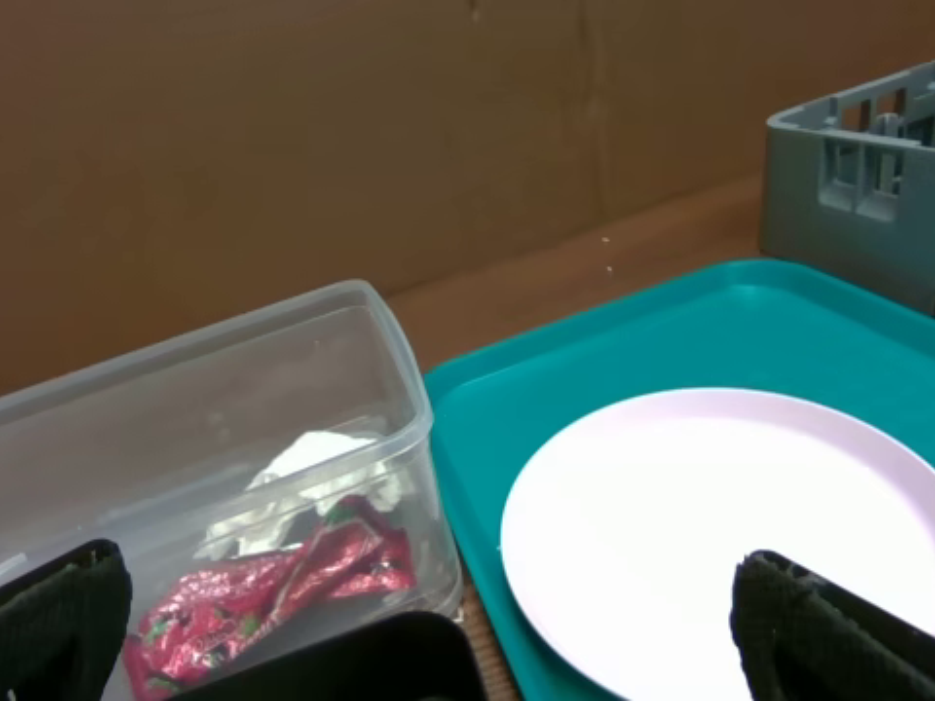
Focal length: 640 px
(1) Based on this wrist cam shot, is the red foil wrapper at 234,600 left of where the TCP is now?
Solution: Yes
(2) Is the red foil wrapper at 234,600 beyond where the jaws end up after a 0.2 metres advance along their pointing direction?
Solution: No
